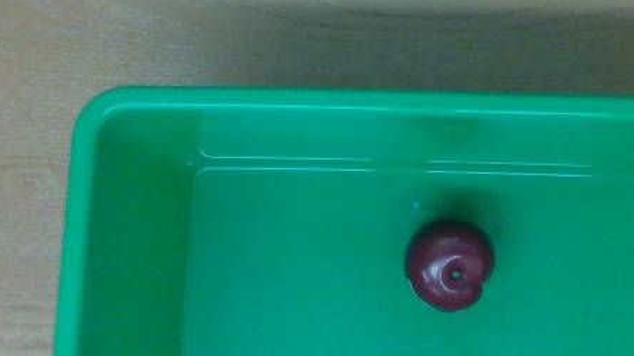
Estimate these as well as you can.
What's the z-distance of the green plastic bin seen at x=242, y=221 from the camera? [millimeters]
530 millimeters.
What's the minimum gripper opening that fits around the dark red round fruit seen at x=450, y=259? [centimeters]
4.6 centimeters.
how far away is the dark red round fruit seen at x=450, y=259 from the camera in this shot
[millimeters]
479 millimeters.
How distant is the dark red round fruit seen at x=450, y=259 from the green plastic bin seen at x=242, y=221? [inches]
5.3 inches.
